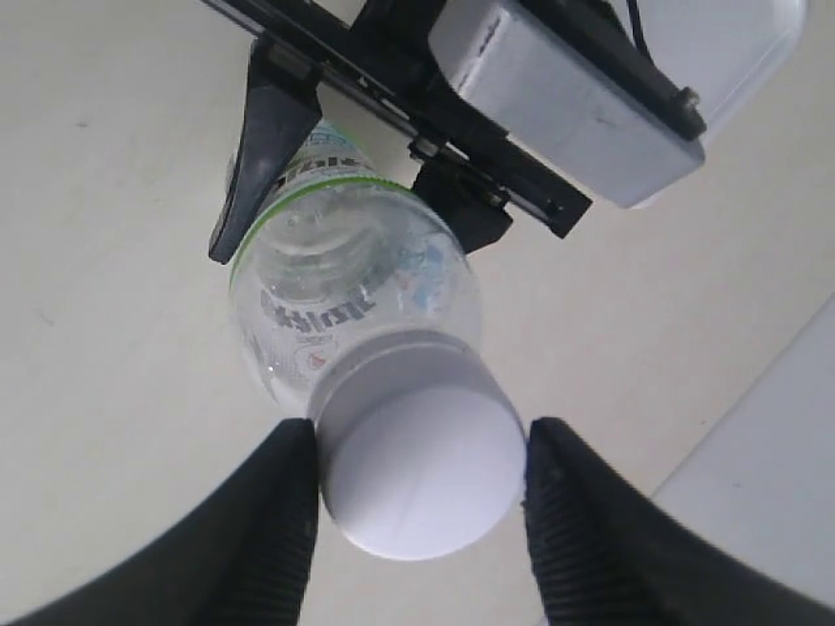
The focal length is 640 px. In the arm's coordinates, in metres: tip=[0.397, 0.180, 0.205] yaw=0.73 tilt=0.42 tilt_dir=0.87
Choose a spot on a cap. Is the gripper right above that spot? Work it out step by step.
Cap: pixel (418, 476)
Where the gripper would land: (423, 468)
Error right in the image: about -0.006 m
Error up in the image: about 0.005 m
Image right, in the arm's axes = (cos(yaw), sin(yaw)) = (cos(0.73), sin(0.73)) = (0.745, 0.667)
Image up, in the arm's axes = (-sin(yaw), cos(yaw)) = (-0.667, 0.745)
Move = error right * image right + error up * image up = -0.006 * (0.745, 0.667) + 0.005 * (-0.667, 0.745) = (-0.008, 0.000) m
Goal = tip + move = (0.397, 0.180) + (-0.008, 0.000) = (0.389, 0.180) m
Length of the move = sqrt((-0.008)^2 + 0.000^2) = 0.008 m
Lined up (within 0.02 m)? 0.008 < 0.02, so yes
